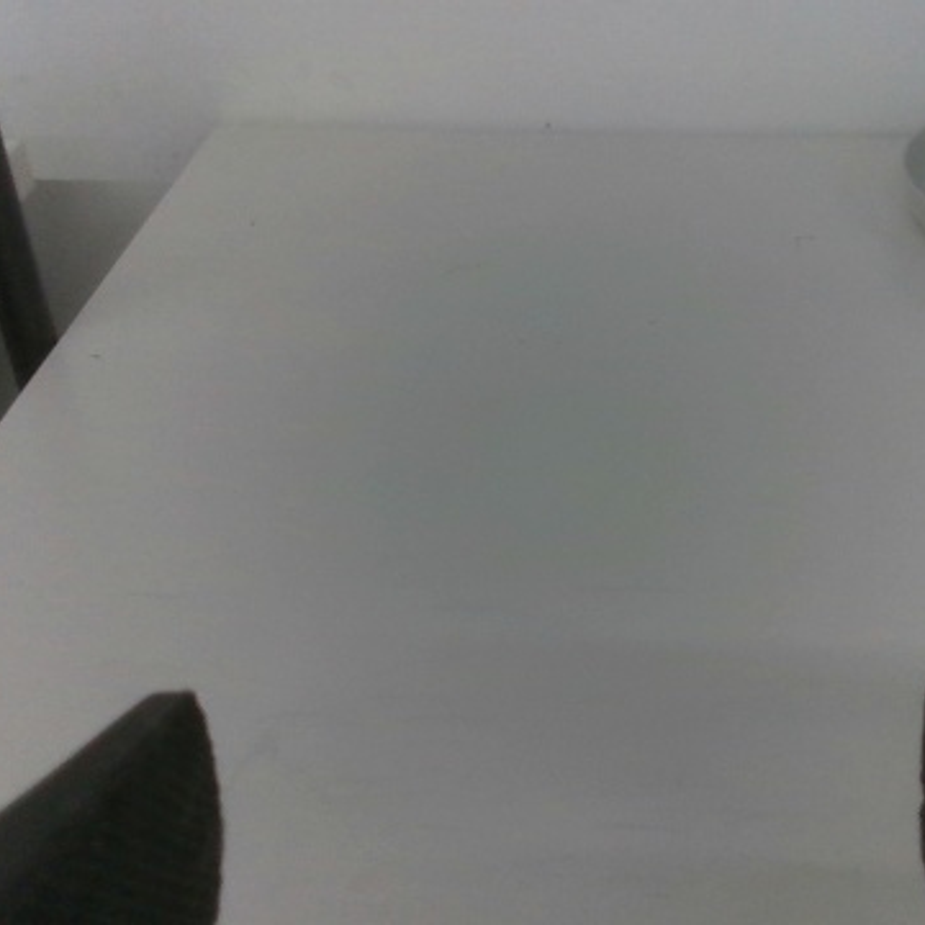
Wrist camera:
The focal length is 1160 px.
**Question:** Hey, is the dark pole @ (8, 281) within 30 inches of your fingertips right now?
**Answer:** yep

